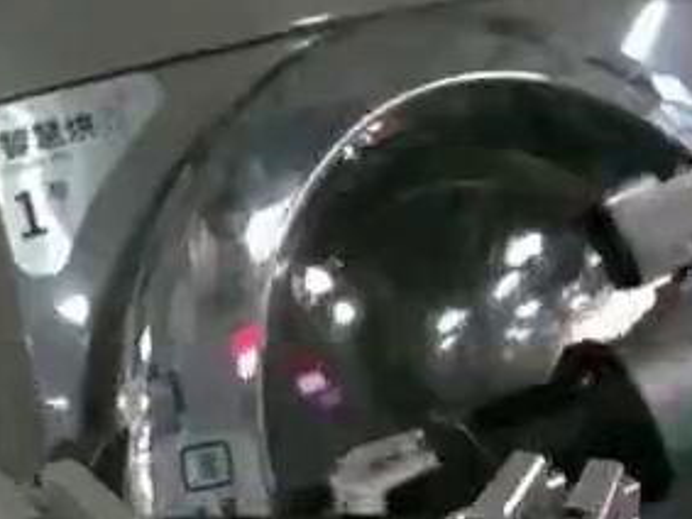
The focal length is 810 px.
Is distance camera to the surface at 118,263 smaller than 800 millimetres? Yes or no?
=> Yes
Is the surface at 257,64 in excess of 1000 millimetres from the lens? Yes or no?
=> No
Find the distance between the surface at 86,361 and the camera.
=> Approximately 482 millimetres
Determine the distance from the surface at 33,167 to the surface at 1,72.
=> Approximately 74 millimetres
What's the camera's distance to the surface at 86,263?
=> Approximately 496 millimetres
Checking: how far is the surface at 1,72 from my camera right now?
=> Approximately 521 millimetres
Distance of the surface at 28,197 from the lens?
=> Approximately 500 millimetres
What's the depth to the surface at 33,167?
=> Approximately 505 millimetres
